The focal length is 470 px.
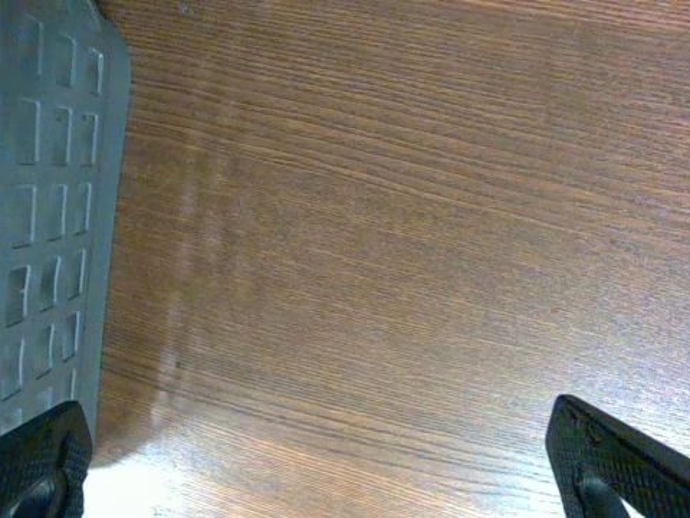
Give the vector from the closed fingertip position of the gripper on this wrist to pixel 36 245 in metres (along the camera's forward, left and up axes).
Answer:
(0.126, 0.146, 0.041)

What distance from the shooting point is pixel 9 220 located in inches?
7.80

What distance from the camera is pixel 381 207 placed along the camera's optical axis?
0.276 m

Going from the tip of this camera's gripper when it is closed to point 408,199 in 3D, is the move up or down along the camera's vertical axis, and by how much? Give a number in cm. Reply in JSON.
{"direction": "up", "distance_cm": 6.9}

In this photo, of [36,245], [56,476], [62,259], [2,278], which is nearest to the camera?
[56,476]

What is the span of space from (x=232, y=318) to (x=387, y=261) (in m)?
0.107

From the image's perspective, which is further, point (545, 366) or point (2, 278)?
point (545, 366)

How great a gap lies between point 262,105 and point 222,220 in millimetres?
75

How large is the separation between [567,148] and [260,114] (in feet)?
0.572

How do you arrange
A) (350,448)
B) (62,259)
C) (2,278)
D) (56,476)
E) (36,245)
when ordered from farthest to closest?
(350,448) > (62,259) > (36,245) > (2,278) > (56,476)

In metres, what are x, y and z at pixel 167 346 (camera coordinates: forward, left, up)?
(0.310, 0.120, -0.059)

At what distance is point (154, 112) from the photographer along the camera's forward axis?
28.9cm

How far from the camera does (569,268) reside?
0.872 feet

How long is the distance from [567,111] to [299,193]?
154 millimetres

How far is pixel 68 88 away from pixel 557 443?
0.257 m

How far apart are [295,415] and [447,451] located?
98 millimetres

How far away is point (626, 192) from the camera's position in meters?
0.256

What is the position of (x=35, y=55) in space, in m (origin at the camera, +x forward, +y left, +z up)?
(0.200, 0.138, 0.091)

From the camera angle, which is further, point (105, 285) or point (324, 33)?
point (105, 285)

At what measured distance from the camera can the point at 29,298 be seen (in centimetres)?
22.3

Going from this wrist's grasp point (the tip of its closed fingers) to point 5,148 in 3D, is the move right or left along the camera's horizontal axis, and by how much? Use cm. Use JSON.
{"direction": "left", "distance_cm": 13.8}

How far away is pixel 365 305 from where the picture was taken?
0.286m

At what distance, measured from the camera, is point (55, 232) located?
0.767ft

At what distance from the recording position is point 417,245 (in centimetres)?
27.6

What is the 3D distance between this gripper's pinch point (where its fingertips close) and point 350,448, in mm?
224

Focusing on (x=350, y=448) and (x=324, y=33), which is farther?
(x=350, y=448)

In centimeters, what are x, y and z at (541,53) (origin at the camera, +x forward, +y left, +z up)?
(25.3, -10.4, 10.9)
